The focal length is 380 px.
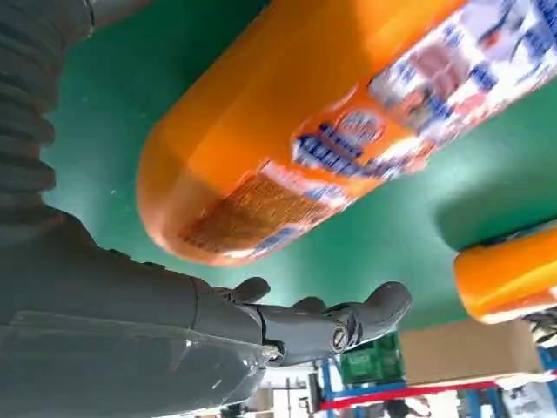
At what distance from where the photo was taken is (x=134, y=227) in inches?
11.91

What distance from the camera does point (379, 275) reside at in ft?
1.426

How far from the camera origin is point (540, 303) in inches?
12.73

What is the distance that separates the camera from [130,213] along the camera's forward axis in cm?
28.2

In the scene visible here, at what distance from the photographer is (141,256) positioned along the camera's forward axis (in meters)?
0.352

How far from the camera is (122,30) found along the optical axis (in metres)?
0.152

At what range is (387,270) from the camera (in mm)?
424

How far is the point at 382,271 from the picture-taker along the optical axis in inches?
16.65
